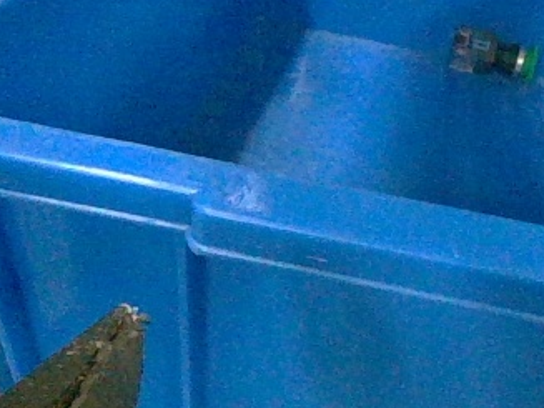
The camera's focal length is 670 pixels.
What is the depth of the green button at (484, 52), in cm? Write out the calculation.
Actual span ≈ 7.8 cm
Endpoints: (451, 47), (537, 61)
Span in the image = √((537 - 451)² + (61 - 47)²) = 87 px
Distance from the camera = focal length × actual span / span in the image = 670 × 7.8 / 87 = 60.1 cm
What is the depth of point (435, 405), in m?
0.23
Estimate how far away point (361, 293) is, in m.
0.20
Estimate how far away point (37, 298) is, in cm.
22.6
